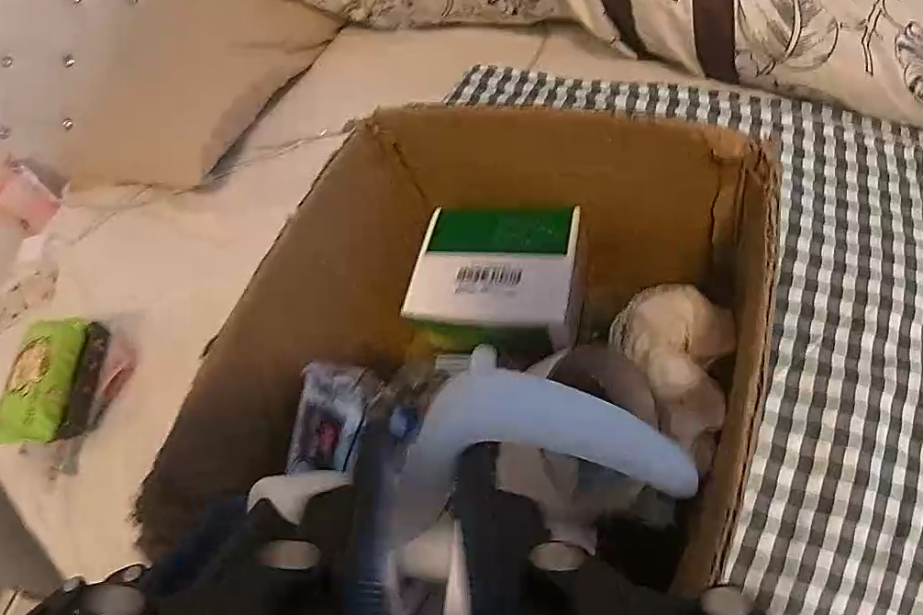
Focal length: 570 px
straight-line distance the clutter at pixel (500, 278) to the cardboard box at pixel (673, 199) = 0.101 metres
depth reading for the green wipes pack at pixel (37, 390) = 0.428 metres
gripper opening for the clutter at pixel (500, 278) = 0.095 metres
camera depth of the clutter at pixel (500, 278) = 0.300 metres
